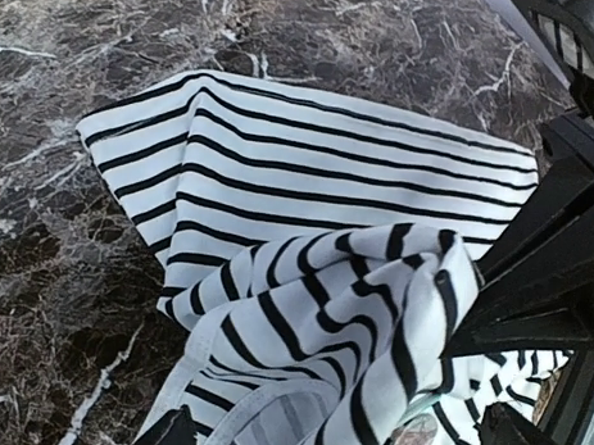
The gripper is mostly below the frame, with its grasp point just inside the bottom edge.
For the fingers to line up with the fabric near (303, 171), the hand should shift 1.5 cm to the left.
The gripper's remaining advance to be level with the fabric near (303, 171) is 20.8 cm.
